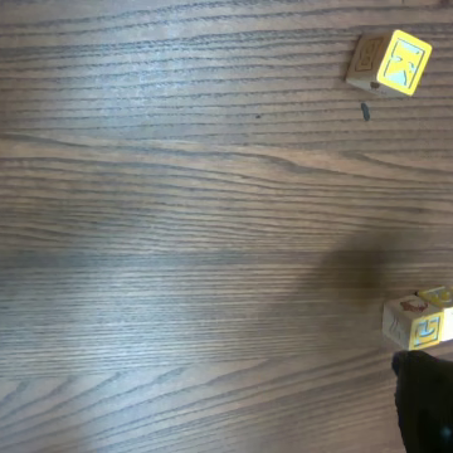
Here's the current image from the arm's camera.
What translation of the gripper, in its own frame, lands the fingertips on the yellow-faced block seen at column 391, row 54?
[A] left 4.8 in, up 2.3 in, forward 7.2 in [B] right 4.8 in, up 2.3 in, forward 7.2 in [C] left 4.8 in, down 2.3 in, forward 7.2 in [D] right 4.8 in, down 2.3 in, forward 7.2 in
B

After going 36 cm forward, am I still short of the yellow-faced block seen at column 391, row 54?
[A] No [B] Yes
A

